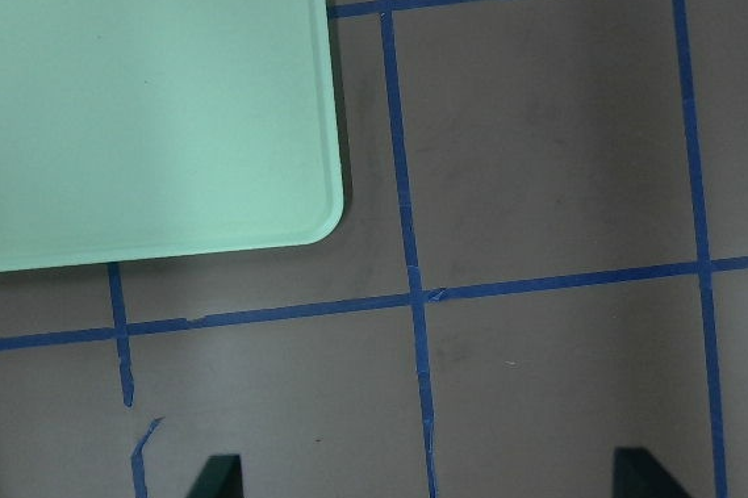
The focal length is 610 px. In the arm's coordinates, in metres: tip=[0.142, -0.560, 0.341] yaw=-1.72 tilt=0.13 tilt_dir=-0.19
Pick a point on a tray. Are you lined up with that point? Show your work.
Tray: at (146, 103)
Spot straight below the gripper: (395, 327)
Gap right in the picture: about -0.198 m
Gap up in the picture: about 0.188 m
Picture right, in the arm's axes = (cos(yaw), sin(yaw)) = (cos(-1.72), sin(-1.72)) = (-0.149, -0.989)
Picture up, in the arm's axes = (-sin(yaw), cos(yaw)) = (0.989, -0.149)
Move = gap right * picture right + gap up * picture up = -0.198 * (-0.149, -0.989) + 0.188 * (0.989, -0.149) = (0.215, 0.168) m
New position = tip + move = (0.142, -0.560) + (0.215, 0.168) = (0.357, -0.392) m
Distance to move = sqrt(0.215^2 + 0.168^2) = 0.273 m
Lined up (within 0.02 m)? 0.273 >= 0.02, so no
